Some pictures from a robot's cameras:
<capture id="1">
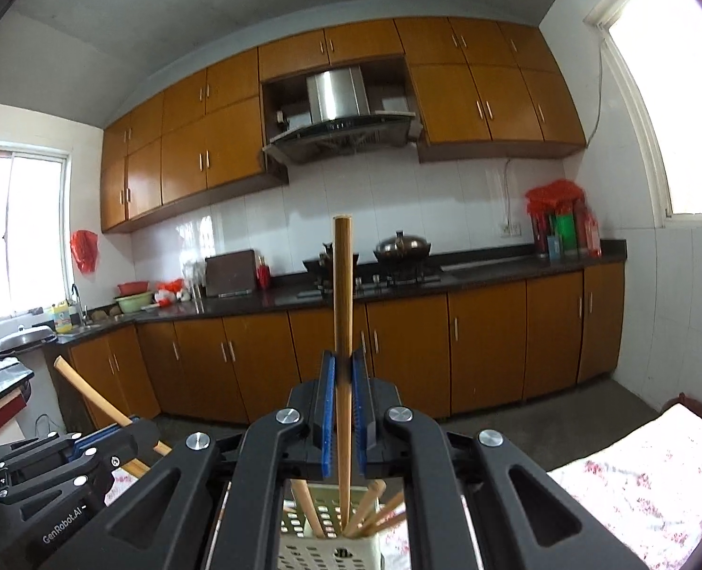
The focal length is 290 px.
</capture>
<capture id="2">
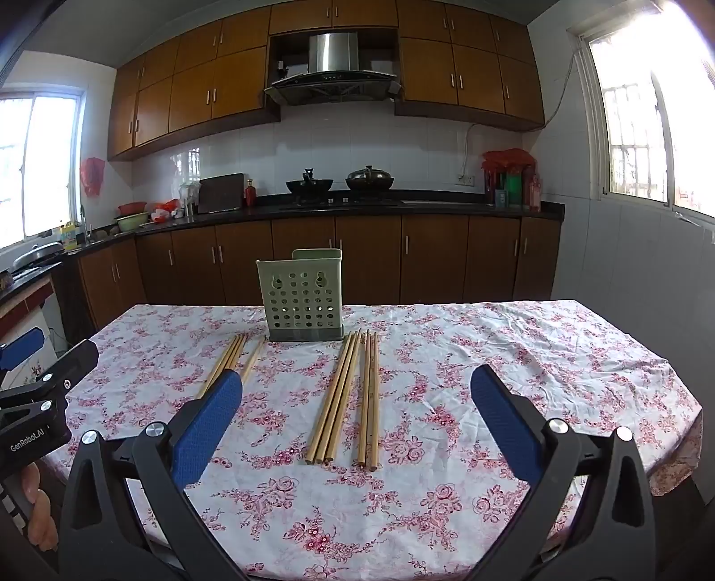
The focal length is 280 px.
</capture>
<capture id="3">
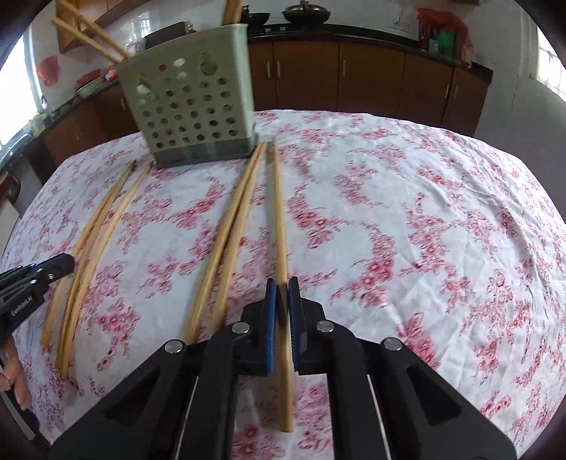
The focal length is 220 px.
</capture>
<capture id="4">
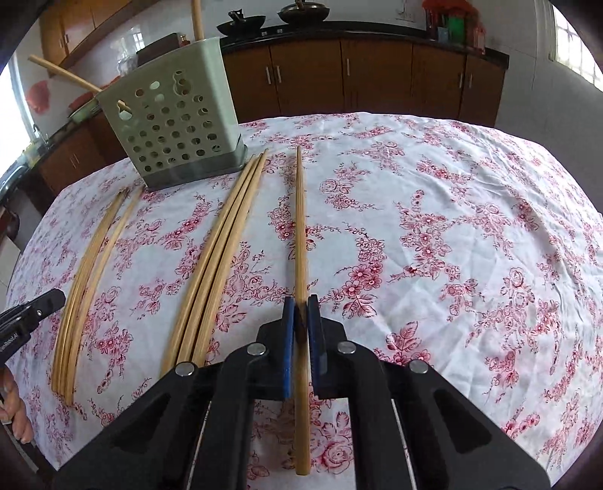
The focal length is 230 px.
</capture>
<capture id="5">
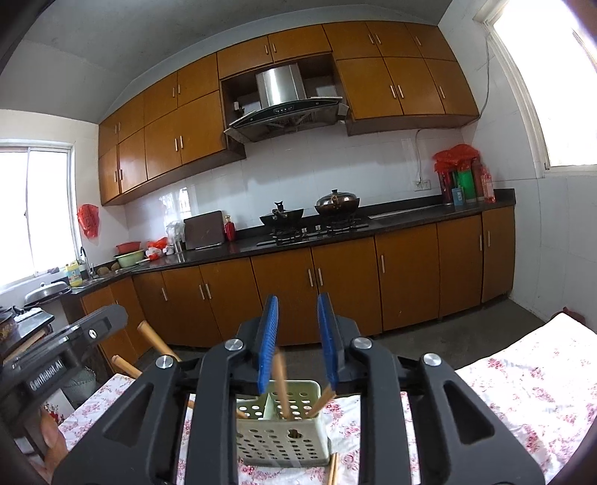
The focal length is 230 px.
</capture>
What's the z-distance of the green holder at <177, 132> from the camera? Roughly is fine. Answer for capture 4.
Close to 0.2 meters.

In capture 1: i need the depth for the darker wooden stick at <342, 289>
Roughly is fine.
The darker wooden stick at <342, 289> sits about 0.1 meters away.

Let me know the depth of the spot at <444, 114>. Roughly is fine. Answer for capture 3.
Estimated at 1.0 meters.

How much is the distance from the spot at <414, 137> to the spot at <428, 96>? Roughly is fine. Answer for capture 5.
0.4 meters or so.

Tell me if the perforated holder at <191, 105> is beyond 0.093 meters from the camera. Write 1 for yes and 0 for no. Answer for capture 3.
1

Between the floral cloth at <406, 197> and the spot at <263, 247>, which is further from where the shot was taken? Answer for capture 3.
It's the floral cloth at <406, 197>.

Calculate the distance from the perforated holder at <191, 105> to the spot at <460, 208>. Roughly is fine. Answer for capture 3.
Estimated: 0.3 meters.

